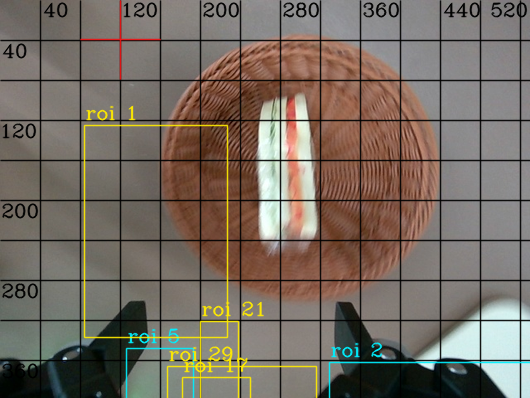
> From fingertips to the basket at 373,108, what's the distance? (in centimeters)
Roughly 25.8 centimetres
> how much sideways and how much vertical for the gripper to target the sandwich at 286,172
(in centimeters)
Right: 3.1 centimetres; up: 5.8 centimetres
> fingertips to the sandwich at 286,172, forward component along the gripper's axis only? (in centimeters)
Roughly 13.7 centimetres
